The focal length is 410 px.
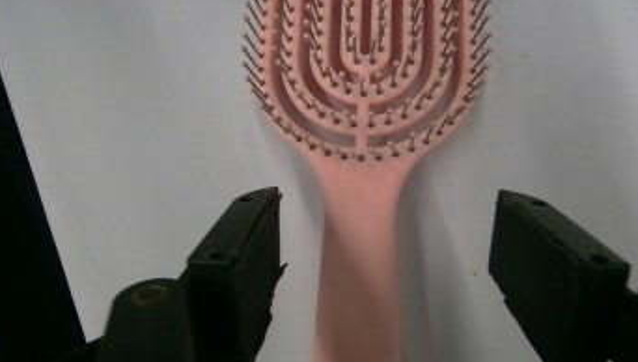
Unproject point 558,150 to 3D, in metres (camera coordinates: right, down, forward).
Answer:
(0.078, -0.010, 0.126)

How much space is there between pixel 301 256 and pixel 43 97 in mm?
109

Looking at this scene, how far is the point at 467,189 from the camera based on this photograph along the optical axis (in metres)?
0.130

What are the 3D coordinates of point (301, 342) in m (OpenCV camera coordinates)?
(-0.006, 0.054, 0.134)

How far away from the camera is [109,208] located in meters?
0.146

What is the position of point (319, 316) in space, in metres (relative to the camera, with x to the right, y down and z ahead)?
(0.000, 0.038, 0.113)

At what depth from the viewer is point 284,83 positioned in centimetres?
12.5

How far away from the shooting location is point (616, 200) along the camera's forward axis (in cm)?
12.3

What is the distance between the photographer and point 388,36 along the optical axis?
0.122 m

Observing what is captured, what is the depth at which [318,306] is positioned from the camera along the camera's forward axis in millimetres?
114

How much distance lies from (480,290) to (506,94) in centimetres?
6.5

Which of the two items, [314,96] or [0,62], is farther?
[0,62]

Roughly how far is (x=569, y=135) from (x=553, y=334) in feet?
0.264

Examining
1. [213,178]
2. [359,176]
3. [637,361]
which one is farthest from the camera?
[213,178]

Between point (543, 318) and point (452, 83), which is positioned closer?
point (543, 318)

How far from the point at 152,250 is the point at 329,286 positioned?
6.8cm

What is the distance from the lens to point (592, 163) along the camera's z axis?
12.5 centimetres

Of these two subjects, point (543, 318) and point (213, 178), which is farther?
point (213, 178)

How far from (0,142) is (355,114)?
202 mm

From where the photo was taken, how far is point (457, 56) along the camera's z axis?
0.408 feet

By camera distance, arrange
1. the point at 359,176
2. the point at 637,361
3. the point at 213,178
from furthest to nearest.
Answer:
the point at 213,178, the point at 359,176, the point at 637,361

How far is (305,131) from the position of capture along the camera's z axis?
0.118 m
